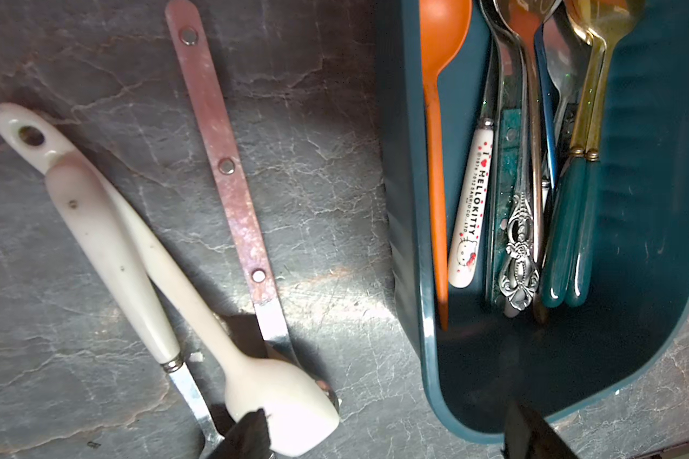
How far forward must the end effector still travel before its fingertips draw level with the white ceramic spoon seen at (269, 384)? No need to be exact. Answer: Along the gripper's pointing direction, the white ceramic spoon seen at (269, 384) lies ahead of the fingertips by 0.05 m.
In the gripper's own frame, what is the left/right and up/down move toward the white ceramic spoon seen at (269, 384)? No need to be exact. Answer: Aligning the claw with the white ceramic spoon seen at (269, 384) in gripper coordinates takes 0.05 m to the left and 0.05 m down.
